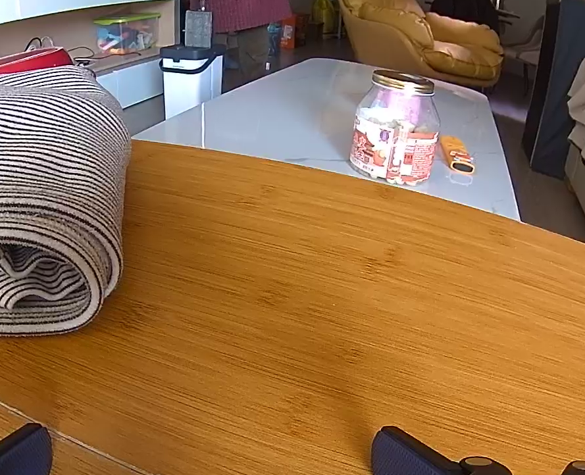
the spot at pixel x=198, y=426 z distance from camera = 0.154 m
front-most of the spot at pixel x=430, y=27, the spot at pixel x=394, y=324 = The spot at pixel x=394, y=324
range the spot at pixel x=424, y=256 to the spot at pixel x=430, y=27 = 2.106 m
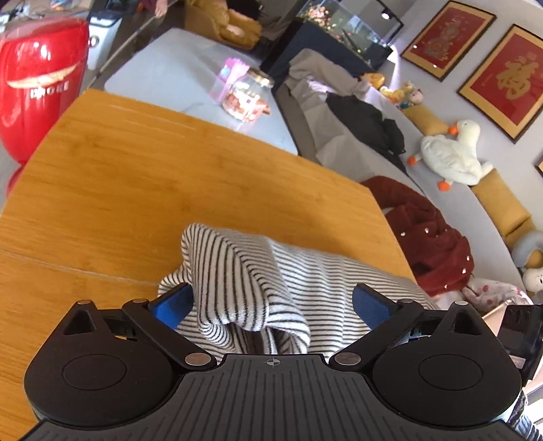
the spot at pixel x=144, y=268 z distance from camera = 0.175 m
front-most of the spot at pixel x=429, y=73, the spot at pixel x=150, y=89 = The spot at pixel x=150, y=89
range the spot at pixel x=144, y=268 to the spot at pixel x=133, y=48 = 2.405 m
